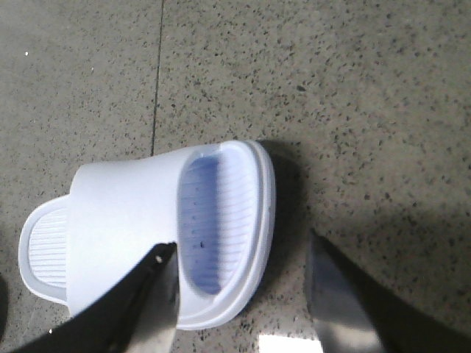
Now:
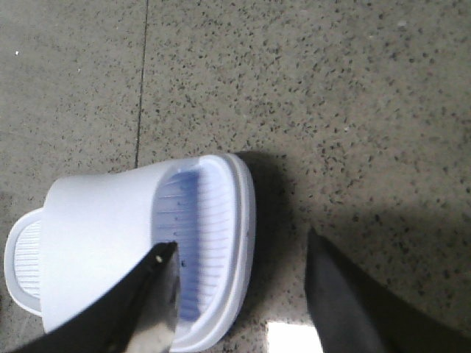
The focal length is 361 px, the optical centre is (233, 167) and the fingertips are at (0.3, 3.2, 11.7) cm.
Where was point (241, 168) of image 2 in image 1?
[262, 151]
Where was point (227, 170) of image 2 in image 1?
[249, 152]
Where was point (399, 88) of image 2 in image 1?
[406, 79]
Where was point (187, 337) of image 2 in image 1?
[210, 309]
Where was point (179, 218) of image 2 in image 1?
[198, 203]
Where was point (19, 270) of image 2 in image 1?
[33, 259]
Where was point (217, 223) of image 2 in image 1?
[238, 204]
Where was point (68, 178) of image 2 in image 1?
[91, 164]
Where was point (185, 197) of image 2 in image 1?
[203, 183]
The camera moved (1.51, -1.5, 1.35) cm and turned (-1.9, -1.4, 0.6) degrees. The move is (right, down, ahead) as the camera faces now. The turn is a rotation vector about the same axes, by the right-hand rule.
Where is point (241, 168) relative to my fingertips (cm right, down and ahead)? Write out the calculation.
Same point in image 1: (262, 151)
Lens distortion: small
Corrected for the turn = (262, 151) rotated by (1.9, 1.4, -0.6) degrees = (271, 139)
Shift in x = 271 - 241 = 30 px
Pixels from centre = 271 - 233 = 38 px
Depth = (focal length * move right - pixels from centre * move ahead) / shift = (361 * 1.51 - 38 * 1.35) / 30 = (545.11 - 51.3) / 30 = 493.81 / 30 = 16.5 cm
Right of the camera = (x - centre x) * depth / focal length = (241 - 233) * 16.5 / 361 = 0.4 cm
Down from the camera = (y - centre y) * depth / focal length = (168 - 167) * 16.5 / 361 = 0.0 cm
From the fingertips = (right, down, depth) - fingertips = (0.4, 0.0, 16.5) - (0.3, 3.2, 11.7) = (0.1, -3.2, 4.8) cm
Would closing now pinch that exact spot? no
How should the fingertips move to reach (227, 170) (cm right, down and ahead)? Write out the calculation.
Same point in image 1: (249, 152)
Lens distortion: small
Corrected for the turn = (249, 152) rotated by (1.9, 1.4, -0.6) degrees = (258, 140)
Shift in x = 258 - 227 = 31 px
Pixels from centre = 258 - 233 = 25 px
Depth = (focal length * move right - pixels from centre * move ahead) / shift = (361 * 1.51 - 25 * 1.35) / 31 = (545.11 - 33.75) / 31 = 511.36 / 31 = 16.5 cm
Right of the camera = (x - centre x) * depth / focal length = (227 - 233) * 16.5 / 361 = -0.3 cm
Down from the camera = (y - centre y) * depth / focal length = (170 - 167) * 16.5 / 361 = 0.1 cm
From the fingertips = (right, down, depth) - fingertips = (-0.3, 0.1, 16.5) - (0.3, 3.2, 11.7) = (-0.6, -3.1, 4.8) cm
Would closing now pinch that exact spot? no
